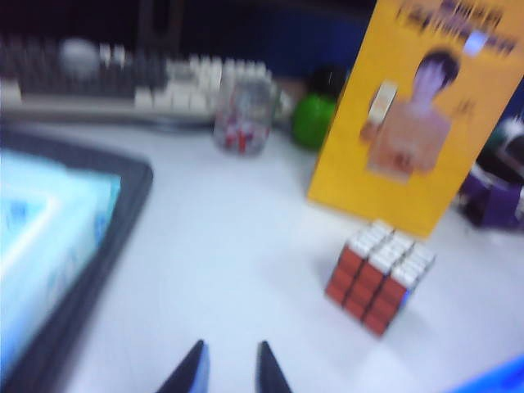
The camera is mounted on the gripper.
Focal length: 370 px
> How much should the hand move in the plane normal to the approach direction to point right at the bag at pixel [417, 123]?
15.6 centimeters right; 3.7 centimeters down
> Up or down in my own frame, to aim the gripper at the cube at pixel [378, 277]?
Down
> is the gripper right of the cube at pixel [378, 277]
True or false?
False
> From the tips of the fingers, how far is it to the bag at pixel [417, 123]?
About 34.1 centimeters
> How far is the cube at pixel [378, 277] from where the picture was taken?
About 28.4 centimeters
